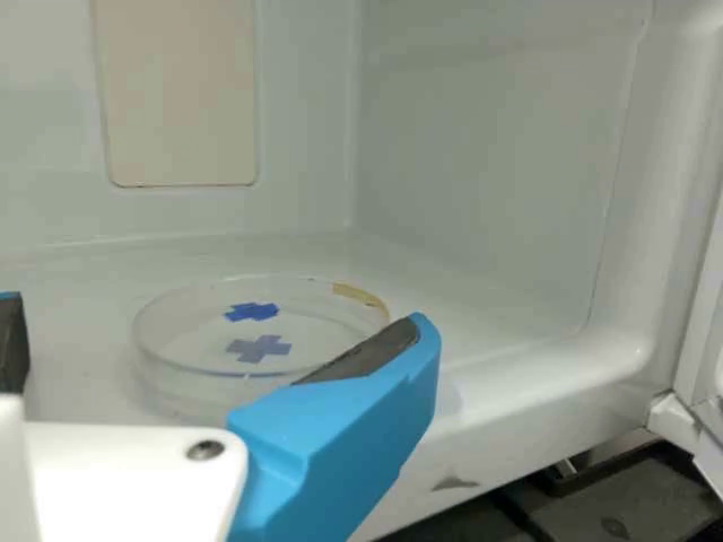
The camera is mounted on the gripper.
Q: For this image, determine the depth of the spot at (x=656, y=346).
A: around 20.4 centimetres
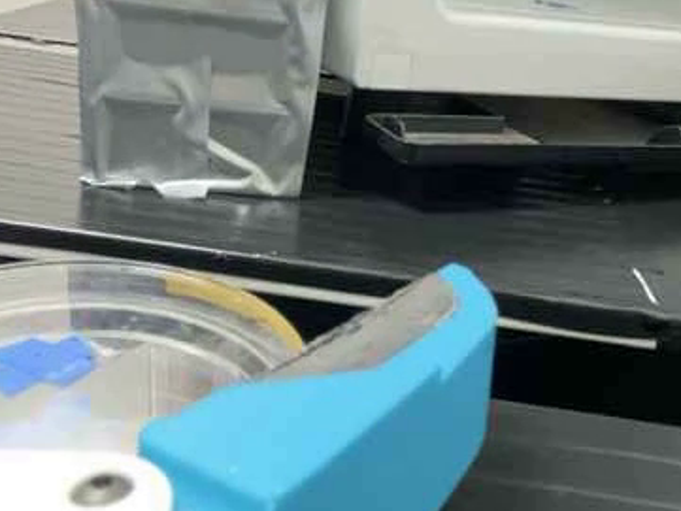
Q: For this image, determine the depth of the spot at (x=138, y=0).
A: around 29.6 centimetres
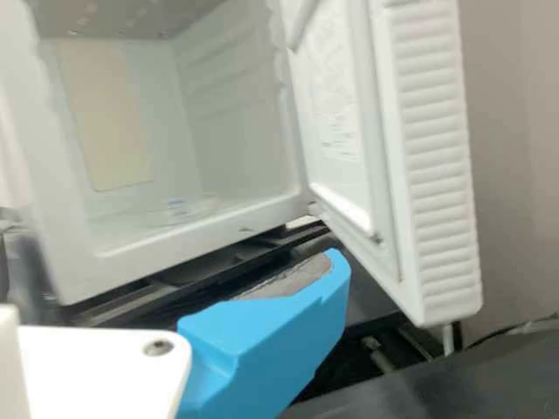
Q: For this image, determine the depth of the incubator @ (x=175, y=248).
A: around 40.2 centimetres
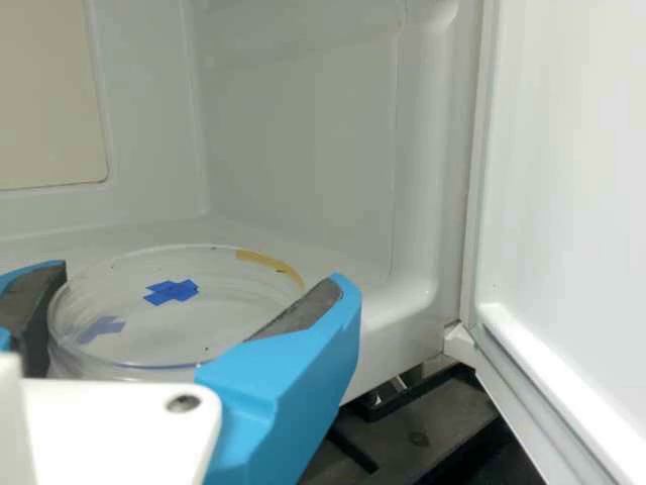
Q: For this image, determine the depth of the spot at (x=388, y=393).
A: around 23.5 centimetres
